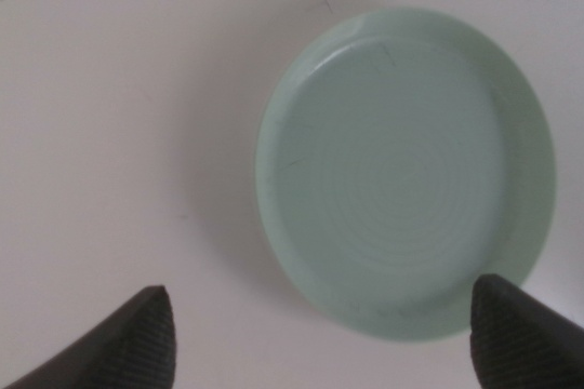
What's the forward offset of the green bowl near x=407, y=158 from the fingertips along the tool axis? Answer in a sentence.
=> Moving straight along its axis, the tool tip reaches the level of the green bowl after 184mm.
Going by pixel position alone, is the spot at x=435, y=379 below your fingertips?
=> Yes.
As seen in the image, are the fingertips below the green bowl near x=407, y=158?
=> Yes.
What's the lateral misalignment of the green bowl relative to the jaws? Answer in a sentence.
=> For the fingers to line up with the green bowl, the hand should shift 55mm right.
